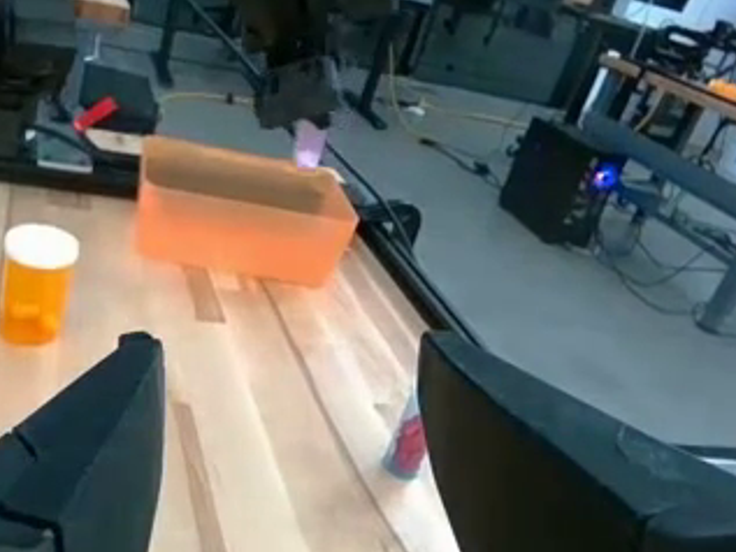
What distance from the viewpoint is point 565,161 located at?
3590 mm

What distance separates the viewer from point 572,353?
268.7cm

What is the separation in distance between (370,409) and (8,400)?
0.23 m

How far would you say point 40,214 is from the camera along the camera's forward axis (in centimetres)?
60.6

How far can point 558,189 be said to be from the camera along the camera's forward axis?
3603 millimetres

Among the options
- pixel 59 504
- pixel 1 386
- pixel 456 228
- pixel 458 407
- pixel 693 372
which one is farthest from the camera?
pixel 456 228

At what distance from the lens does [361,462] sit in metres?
0.47

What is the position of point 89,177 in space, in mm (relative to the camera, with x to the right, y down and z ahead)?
(-258, -91, 666)

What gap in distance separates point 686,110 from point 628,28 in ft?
1.65

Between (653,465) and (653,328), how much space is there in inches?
127.14

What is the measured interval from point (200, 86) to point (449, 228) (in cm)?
176.6

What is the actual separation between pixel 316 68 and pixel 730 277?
3.07 meters

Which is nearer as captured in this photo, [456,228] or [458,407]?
[458,407]

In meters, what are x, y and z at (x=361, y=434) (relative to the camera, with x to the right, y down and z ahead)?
(-0.007, 0.100, 0.489)

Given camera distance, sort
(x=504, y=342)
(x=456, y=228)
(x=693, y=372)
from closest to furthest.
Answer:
(x=504, y=342)
(x=693, y=372)
(x=456, y=228)

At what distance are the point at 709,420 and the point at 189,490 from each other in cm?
247.8

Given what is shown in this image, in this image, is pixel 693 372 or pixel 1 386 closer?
pixel 1 386

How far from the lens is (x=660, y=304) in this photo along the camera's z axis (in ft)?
11.00

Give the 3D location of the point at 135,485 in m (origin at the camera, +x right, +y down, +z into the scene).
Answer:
(-0.026, 0.024, 0.084)

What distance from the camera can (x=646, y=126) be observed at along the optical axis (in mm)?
3846

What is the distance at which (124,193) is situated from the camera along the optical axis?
2.252 feet

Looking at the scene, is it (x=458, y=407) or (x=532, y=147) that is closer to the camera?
(x=458, y=407)

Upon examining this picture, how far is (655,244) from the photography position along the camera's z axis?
12.599 ft
